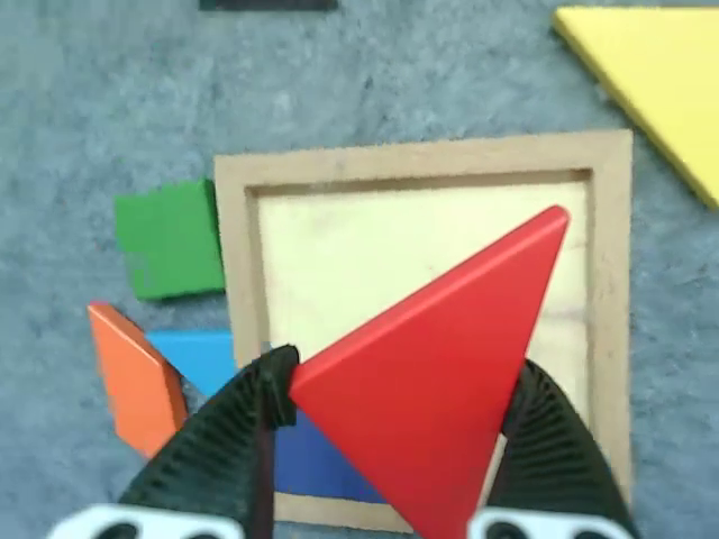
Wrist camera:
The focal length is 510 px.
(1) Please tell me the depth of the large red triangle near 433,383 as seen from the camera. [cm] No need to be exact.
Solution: 11 cm
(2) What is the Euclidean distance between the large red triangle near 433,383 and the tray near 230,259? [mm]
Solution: 86 mm
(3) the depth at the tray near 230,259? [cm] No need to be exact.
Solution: 16 cm
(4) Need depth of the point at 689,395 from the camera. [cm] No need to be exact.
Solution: 15 cm
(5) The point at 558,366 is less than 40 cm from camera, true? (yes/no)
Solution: yes
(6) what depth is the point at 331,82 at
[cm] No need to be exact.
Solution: 16 cm
